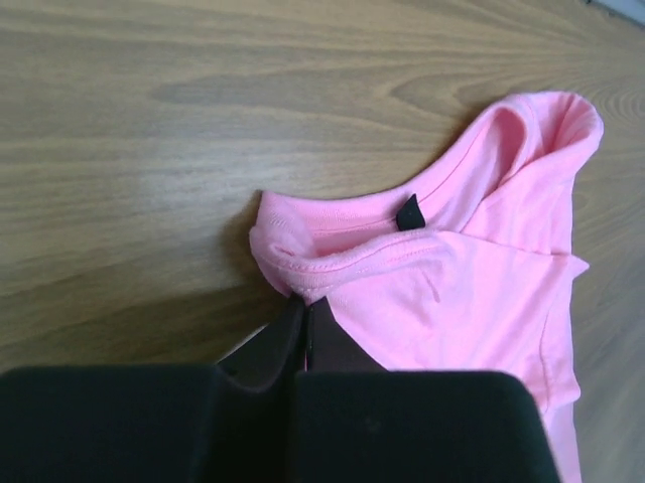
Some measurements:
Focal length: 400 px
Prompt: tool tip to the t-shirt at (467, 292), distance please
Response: The t-shirt lies roughly 11 centimetres from the fingertips.

